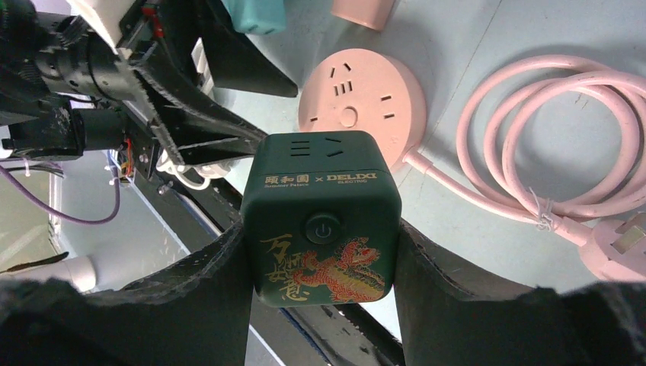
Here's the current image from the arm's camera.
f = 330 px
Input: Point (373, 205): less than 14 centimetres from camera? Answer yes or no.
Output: Yes.
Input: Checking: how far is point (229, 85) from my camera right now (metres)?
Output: Roughly 0.300 metres.
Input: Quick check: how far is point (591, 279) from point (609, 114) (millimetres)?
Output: Roughly 100 millimetres.
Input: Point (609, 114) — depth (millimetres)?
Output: Roughly 184 millimetres.
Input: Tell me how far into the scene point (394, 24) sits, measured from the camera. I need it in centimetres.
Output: Roughly 24.7 centimetres.
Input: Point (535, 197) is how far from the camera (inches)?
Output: Roughly 7.7 inches.
